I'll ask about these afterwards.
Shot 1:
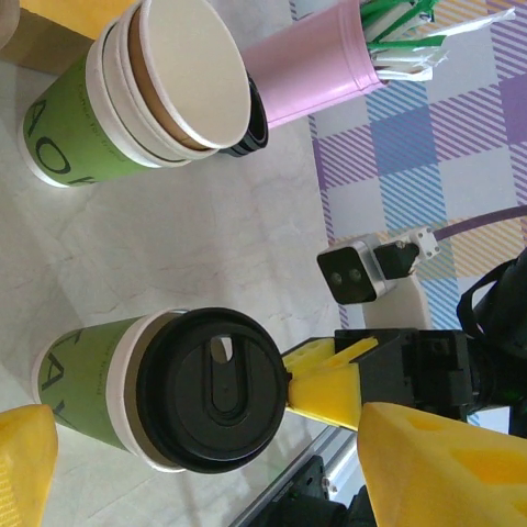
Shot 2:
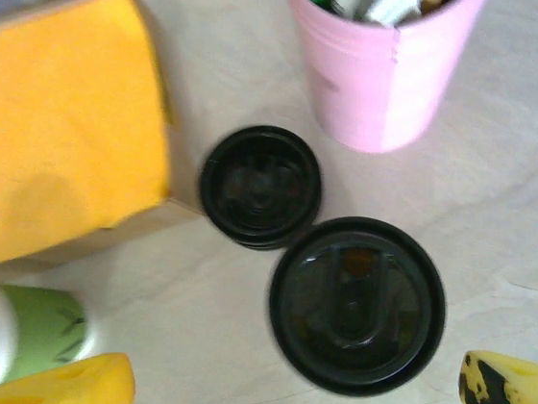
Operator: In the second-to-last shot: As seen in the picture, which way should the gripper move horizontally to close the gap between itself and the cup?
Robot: left
